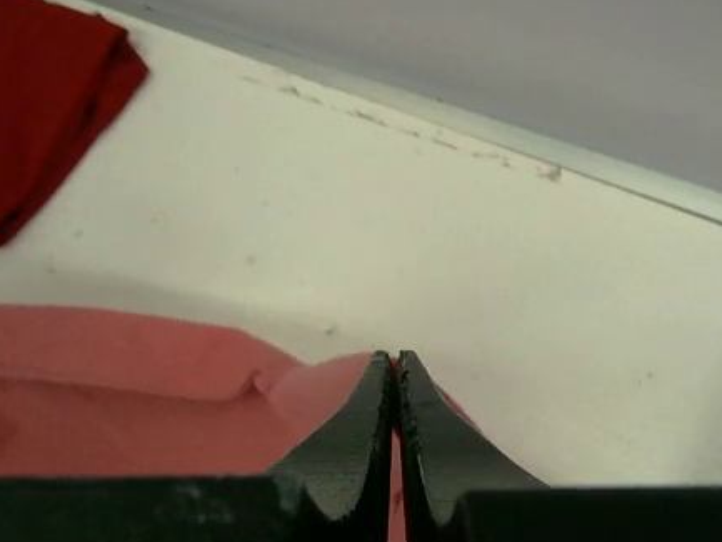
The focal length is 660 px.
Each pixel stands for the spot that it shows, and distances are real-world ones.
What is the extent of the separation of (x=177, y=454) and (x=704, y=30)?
414 mm

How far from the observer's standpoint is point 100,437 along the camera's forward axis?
19.00 inches

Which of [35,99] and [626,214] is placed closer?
[626,214]

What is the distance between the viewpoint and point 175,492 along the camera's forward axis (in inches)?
1.36

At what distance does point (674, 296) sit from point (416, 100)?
247mm

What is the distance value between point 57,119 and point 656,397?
528mm

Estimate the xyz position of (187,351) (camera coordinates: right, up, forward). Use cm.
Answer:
(-11.5, -5.3, 44.4)

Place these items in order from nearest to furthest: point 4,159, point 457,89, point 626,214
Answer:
point 626,214
point 457,89
point 4,159

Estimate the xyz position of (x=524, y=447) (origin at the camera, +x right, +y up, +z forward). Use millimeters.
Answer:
(107, -116, 423)

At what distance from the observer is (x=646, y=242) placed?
17.42 inches

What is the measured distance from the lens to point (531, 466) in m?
0.419

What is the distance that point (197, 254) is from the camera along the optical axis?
20.97 inches

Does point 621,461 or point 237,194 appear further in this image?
point 237,194

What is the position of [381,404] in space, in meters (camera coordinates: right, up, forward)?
(0.004, -0.023, 0.112)

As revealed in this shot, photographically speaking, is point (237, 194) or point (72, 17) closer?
point (237, 194)

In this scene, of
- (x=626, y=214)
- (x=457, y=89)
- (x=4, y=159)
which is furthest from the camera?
(x=4, y=159)

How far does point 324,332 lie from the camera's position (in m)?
0.484

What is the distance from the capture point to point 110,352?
1.483 feet

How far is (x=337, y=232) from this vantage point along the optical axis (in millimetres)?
506

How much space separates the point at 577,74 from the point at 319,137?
216mm

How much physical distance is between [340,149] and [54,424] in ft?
0.978

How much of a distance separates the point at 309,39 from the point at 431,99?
0.114 metres

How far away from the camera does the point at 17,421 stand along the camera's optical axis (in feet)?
1.636
